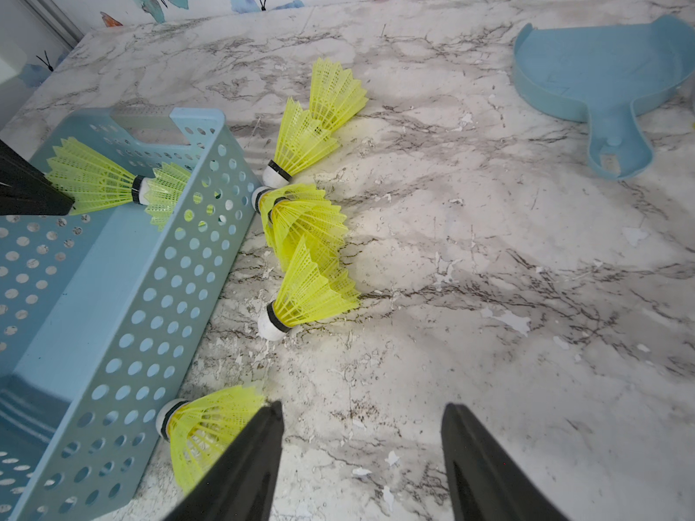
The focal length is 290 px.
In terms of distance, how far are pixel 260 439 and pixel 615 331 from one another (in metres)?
0.23

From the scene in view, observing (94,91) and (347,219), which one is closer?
(347,219)

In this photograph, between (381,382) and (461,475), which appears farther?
(381,382)

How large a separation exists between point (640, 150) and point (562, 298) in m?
0.11

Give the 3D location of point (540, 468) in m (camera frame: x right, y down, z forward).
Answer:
(0.114, 0.115, 0.171)

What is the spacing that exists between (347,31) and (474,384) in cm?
42.2

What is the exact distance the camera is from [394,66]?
0.34 meters

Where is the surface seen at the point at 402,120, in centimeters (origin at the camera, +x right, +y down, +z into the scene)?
(5.8, -13.7, 30.6)

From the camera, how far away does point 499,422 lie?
0.18m

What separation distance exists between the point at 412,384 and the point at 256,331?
13.5cm

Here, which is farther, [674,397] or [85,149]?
[85,149]

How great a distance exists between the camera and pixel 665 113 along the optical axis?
238 millimetres

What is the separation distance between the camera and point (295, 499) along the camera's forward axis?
0.644ft

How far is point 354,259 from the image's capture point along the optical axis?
25.6 centimetres

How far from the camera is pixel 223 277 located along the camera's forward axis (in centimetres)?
27.1

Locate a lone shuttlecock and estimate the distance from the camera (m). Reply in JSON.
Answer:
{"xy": [209, 429], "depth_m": 0.192}

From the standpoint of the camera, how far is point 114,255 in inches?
12.61

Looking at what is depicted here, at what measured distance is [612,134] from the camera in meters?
0.21
